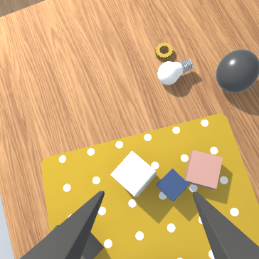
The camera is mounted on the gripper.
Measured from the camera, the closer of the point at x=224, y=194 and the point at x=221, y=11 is the point at x=224, y=194.
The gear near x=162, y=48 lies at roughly 13.3 in from the camera.
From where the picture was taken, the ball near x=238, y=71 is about 9.9 in away.
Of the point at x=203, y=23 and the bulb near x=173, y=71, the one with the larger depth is the point at x=203, y=23.
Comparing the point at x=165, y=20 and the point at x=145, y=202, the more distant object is the point at x=165, y=20.
